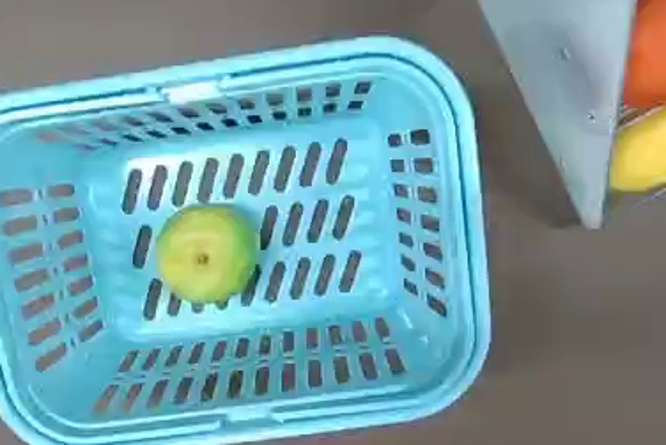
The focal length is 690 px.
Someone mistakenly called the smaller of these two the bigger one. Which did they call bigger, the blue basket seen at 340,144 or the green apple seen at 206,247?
the green apple
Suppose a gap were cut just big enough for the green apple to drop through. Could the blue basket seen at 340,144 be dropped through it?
no
